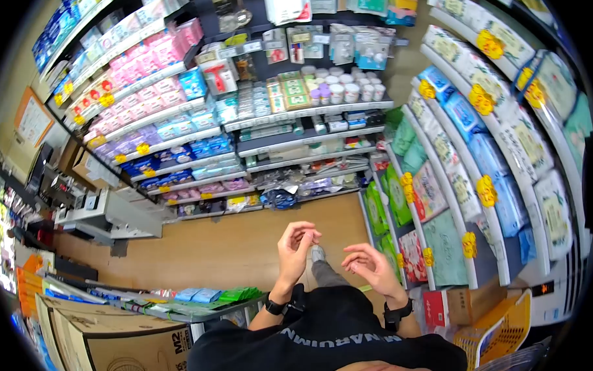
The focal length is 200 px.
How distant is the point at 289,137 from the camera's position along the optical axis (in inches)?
44.24

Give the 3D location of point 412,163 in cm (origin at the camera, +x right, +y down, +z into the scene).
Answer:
(64.5, -11.7, 98.2)

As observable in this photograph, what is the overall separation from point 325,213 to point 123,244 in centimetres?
231.7

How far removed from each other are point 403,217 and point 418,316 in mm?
689

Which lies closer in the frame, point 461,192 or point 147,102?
point 461,192

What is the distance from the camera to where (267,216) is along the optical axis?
1815 mm

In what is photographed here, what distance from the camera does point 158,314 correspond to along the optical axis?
0.348m

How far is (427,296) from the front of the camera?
2.697 feet

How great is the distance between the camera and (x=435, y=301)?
734 mm

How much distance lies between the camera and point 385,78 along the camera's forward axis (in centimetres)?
114.9

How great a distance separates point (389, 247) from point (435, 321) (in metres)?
0.687

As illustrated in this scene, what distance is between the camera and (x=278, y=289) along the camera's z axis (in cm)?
39.9

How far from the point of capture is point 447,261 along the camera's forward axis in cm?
66.5

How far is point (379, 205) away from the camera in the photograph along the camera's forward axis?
142.0 centimetres

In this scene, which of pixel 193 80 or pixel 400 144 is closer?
pixel 193 80

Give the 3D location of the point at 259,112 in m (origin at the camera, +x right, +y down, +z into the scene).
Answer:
(-0.175, -0.345, 0.898)

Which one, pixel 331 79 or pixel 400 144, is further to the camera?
pixel 400 144

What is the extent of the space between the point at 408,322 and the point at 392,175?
3.429 ft

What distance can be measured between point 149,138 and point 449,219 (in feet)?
4.944

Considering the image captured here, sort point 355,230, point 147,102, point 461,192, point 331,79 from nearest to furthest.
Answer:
point 461,192 < point 147,102 < point 331,79 < point 355,230

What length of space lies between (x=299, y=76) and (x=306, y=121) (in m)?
0.270

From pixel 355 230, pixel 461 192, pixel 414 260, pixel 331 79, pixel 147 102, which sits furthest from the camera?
pixel 355 230

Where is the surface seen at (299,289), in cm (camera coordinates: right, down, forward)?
(1.2, 36.1, 63.7)
